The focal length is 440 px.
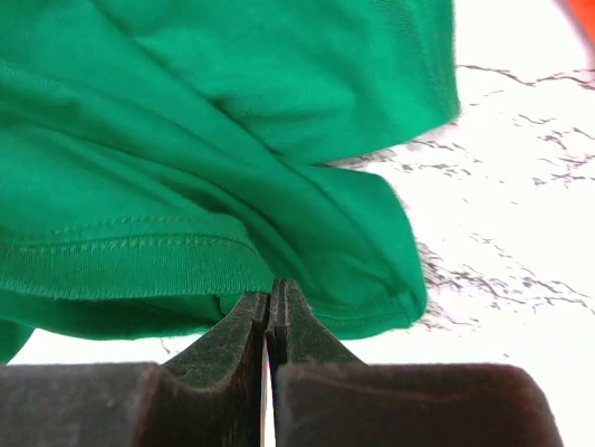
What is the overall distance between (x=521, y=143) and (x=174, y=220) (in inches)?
5.80

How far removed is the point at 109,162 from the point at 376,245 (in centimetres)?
11.8

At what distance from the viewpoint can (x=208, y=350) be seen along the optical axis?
8.5 centimetres

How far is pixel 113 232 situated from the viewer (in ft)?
0.520

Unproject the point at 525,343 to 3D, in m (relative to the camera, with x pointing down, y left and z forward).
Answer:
(0.054, -0.102, 0.195)

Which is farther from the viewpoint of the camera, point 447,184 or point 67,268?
point 447,184

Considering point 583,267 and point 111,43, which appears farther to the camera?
point 111,43

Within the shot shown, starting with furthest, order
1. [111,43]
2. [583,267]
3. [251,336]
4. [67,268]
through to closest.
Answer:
1. [111,43]
2. [583,267]
3. [67,268]
4. [251,336]

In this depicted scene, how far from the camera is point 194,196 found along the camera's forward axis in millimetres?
188

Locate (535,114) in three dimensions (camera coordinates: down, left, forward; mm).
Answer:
(-46, -100, 186)

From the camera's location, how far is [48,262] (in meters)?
0.153

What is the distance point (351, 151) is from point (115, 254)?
0.106 m

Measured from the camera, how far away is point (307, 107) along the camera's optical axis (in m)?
0.197

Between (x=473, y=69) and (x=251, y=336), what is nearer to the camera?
(x=251, y=336)

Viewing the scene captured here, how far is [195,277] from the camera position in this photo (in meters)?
0.158

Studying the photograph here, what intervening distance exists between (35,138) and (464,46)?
7.37 inches

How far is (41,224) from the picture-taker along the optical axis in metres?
0.163

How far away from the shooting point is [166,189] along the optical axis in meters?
0.180

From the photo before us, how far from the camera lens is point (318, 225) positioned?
0.634 feet

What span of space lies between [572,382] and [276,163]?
0.533 feet

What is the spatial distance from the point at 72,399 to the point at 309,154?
17.7 cm

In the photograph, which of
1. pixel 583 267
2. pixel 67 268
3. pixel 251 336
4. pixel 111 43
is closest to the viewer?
pixel 251 336

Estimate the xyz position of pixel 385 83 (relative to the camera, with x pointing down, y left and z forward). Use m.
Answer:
(-0.057, -0.036, 0.180)
